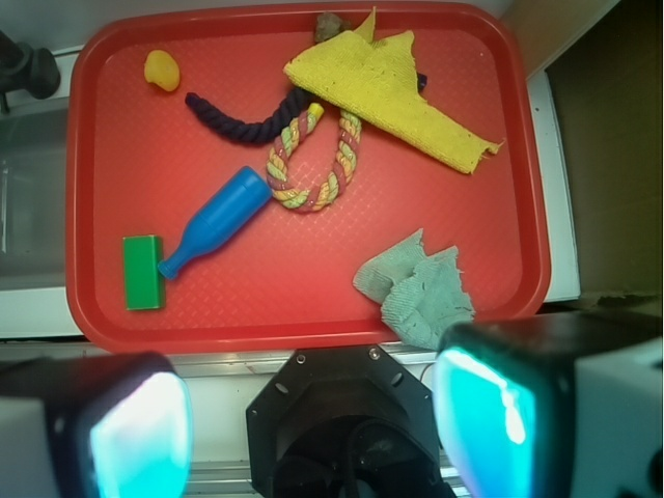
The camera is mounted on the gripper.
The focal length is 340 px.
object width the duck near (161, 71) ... 0.03 meters
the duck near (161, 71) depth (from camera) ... 0.29 meters
